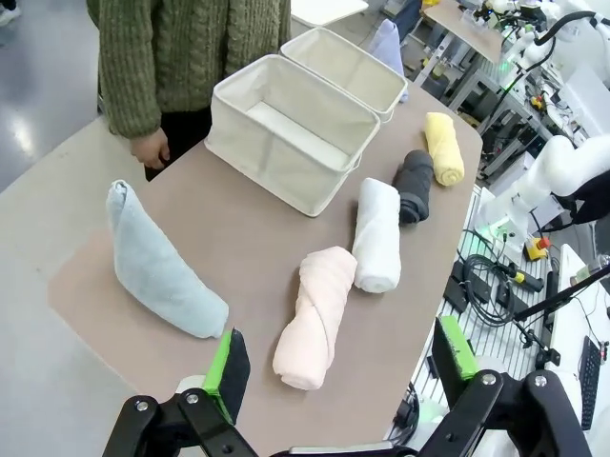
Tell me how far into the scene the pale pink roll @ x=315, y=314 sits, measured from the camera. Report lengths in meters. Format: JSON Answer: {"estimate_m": 0.491}
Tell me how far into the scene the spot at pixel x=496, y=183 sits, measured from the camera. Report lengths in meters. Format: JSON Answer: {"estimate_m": 2.364}
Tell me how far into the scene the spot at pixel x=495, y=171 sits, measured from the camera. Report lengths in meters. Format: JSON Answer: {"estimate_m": 2.502}
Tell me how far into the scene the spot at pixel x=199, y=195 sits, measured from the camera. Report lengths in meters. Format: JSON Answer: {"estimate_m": 0.612}
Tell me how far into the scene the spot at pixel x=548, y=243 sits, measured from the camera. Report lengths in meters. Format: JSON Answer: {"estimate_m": 1.016}
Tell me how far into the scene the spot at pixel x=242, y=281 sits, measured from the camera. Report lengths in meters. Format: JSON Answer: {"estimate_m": 0.562}
